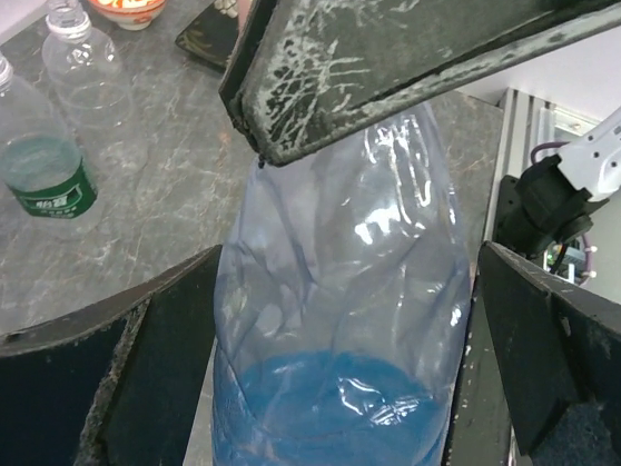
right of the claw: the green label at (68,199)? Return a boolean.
False
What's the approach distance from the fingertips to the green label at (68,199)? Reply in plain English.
The forward distance from the fingertips along the gripper's pointing direction to the green label at (68,199) is 17.7cm.
